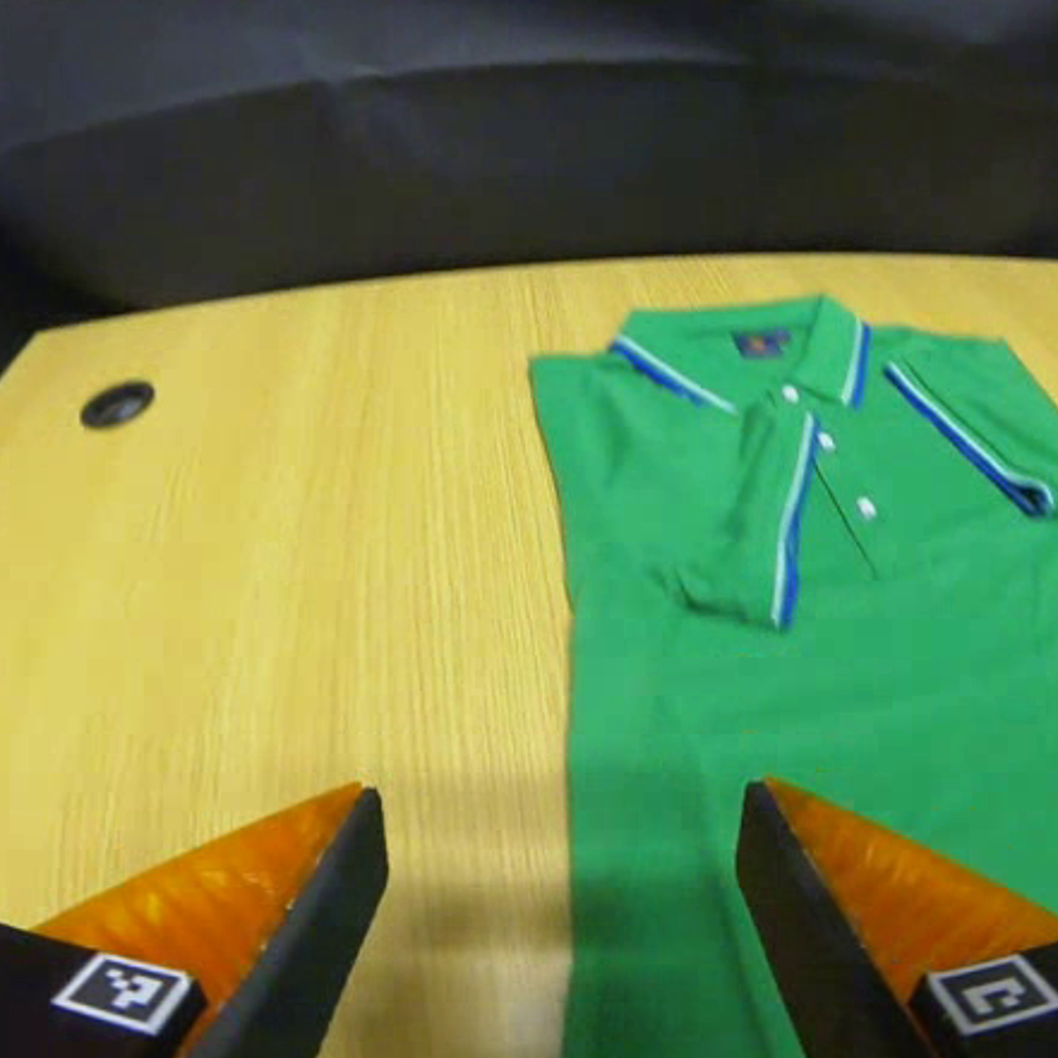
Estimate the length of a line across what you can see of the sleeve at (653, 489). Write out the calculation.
True span ≈ 11.3 cm
Edges: (556, 482), (800, 501)
Apparent span = √((800 - 556)² + (501 - 482)²) = 245 px
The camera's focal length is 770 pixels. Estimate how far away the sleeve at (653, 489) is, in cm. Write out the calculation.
Distance = focal length · true span / apparent span = 770 · 11.3 / 245 = 35.5 cm
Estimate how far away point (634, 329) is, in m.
0.462
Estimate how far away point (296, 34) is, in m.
0.407
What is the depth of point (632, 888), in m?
0.207
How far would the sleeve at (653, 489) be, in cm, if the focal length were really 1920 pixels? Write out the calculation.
Distance = focal length · true span / apparent span = 1920 · 11.3 / 245 = 88.6 cm
